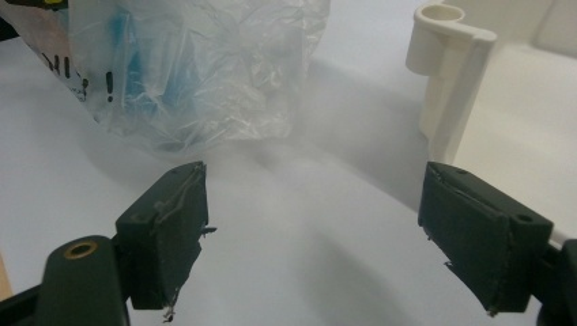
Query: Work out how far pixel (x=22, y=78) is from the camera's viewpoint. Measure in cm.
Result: 27.8 cm, roughly.
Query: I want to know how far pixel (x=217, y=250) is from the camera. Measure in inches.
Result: Roughly 5.9 in from the viewpoint.
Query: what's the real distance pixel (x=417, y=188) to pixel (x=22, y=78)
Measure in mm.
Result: approx 355 mm
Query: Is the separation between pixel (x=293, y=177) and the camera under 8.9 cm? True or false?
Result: False.
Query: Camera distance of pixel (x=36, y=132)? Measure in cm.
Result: I'd say 22.2 cm.
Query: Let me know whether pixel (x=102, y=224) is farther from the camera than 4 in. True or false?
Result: True.
